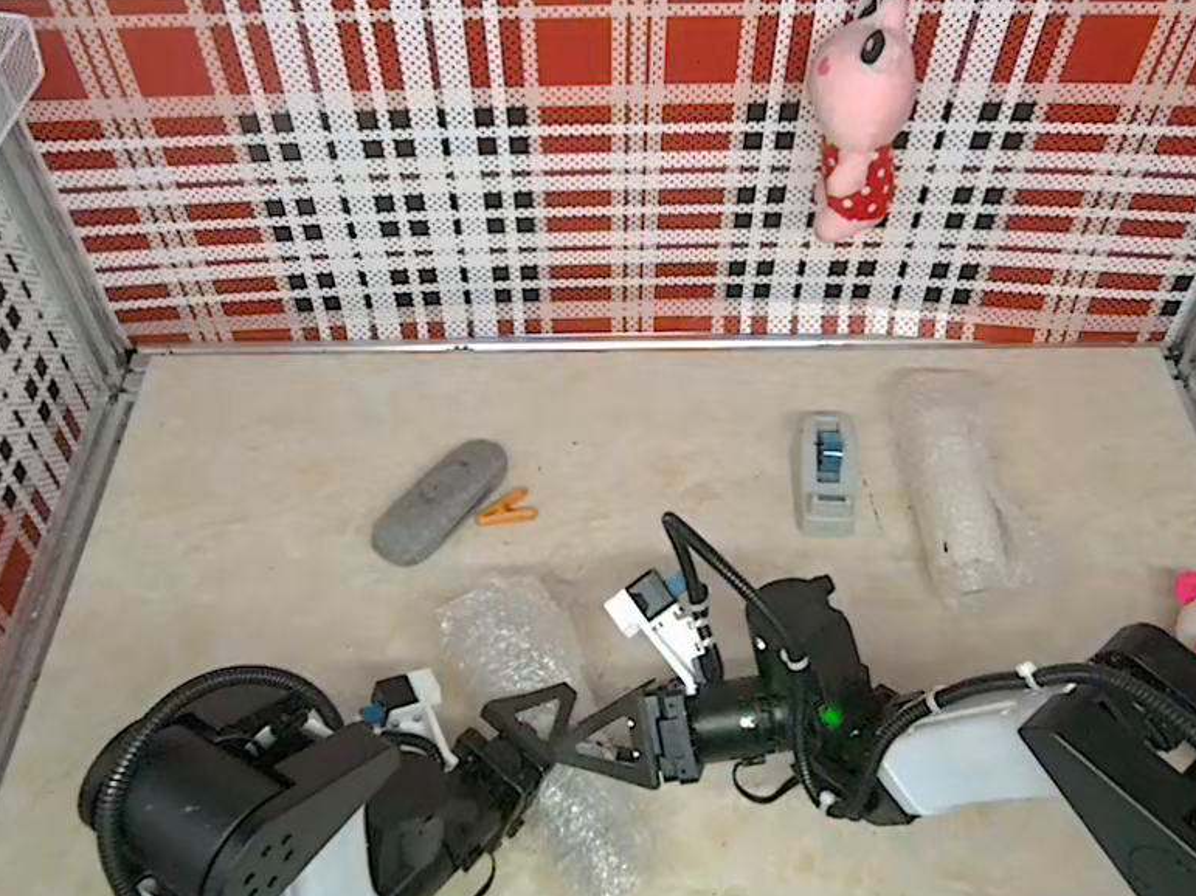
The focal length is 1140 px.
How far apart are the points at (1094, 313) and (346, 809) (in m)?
1.01
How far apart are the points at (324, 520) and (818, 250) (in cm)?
58.7
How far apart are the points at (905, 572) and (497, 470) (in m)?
0.40
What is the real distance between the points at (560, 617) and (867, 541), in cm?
31.6
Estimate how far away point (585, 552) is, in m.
1.08
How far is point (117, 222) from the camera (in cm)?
114.8
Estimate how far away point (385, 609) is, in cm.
103.1
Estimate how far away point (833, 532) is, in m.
1.08
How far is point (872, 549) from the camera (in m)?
1.08
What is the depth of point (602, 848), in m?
0.81
